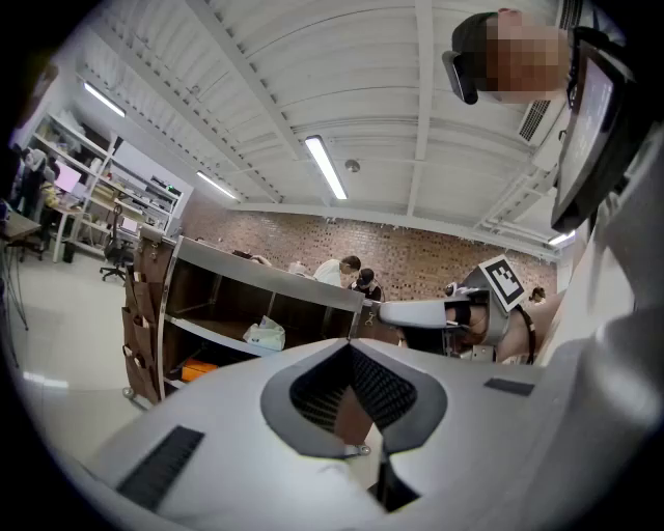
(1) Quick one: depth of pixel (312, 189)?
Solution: 2.99 m.
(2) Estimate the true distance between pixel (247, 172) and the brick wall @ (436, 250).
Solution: 3.82 m.
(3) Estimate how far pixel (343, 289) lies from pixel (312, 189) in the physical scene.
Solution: 2.94 m.
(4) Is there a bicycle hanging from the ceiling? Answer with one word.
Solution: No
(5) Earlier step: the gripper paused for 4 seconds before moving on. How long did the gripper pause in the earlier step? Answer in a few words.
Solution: 4 seconds
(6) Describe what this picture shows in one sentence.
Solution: A fisheye view over a grey gripper shows a workshop-like room with a shelf unit holding a plastic bag, a brick wall, a white beamed ceiling with strip lights, and several people.
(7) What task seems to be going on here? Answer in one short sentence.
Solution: A robot or gripper device seems to be in use near an open shelf unit, though the exact task isn't clear.
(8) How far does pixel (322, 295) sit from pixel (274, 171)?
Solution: 3.08 m.
